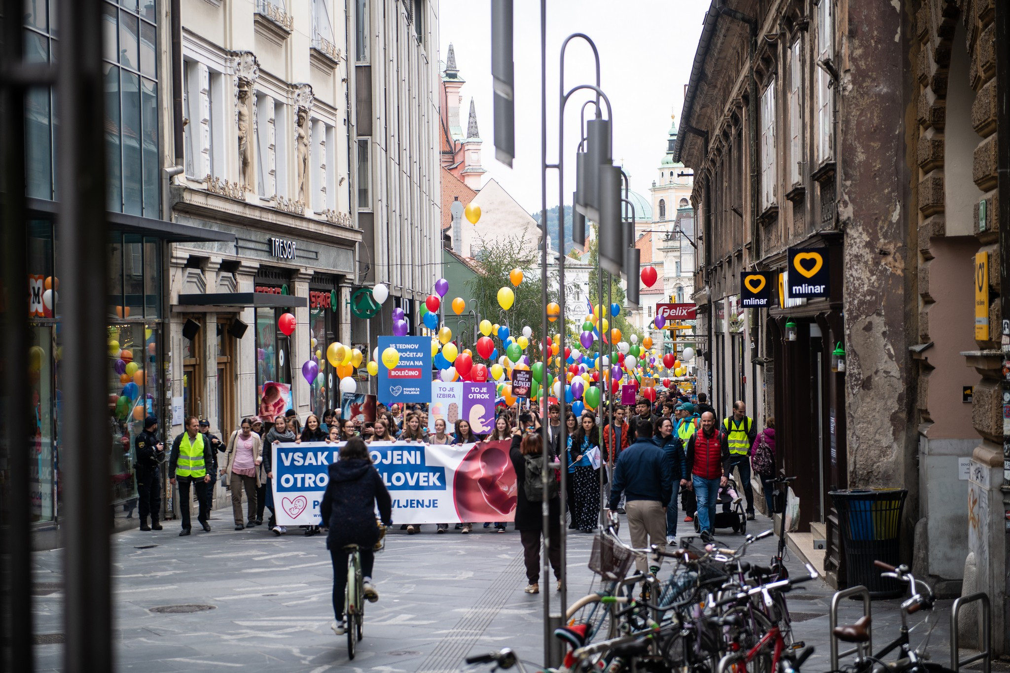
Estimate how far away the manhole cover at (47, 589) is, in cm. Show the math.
Edge pixels: (32, 589), (62, 589)
Real size ≈ 33.0 cm
Size in the image = 62 − 32 = 30 px
Focal length ≈ 1210 px
Distance = focal length × real size ÷ size in the image = 1210 × 33.0 ÷ 30 = 1331.0 cm
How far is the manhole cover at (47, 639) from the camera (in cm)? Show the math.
Edge pixels: (33, 639), (64, 637)
Real size ≈ 26.6 cm
Size in the image = √((64 − 33)² + (639 − 637)²) = 31 px
Distance = focal length × real size ÷ size in the image = 1210 × 26.6 ÷ 31 = 1038.3 cm
